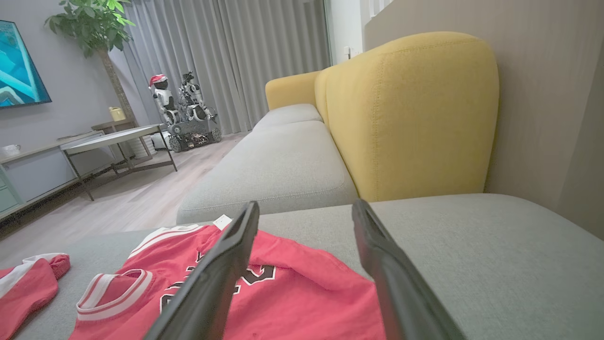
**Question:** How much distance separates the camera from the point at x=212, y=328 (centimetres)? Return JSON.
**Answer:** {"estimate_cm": 6.2}

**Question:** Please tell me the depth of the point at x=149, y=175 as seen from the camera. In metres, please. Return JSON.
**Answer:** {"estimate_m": 2.327}

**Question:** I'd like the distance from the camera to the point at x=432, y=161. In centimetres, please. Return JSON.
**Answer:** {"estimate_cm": 54.8}

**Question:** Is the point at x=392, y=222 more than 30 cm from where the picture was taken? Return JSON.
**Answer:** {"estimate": true}

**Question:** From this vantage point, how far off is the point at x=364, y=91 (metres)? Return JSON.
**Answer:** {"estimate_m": 0.551}

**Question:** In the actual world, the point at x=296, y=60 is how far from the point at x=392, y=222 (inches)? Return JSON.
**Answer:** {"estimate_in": 141.7}

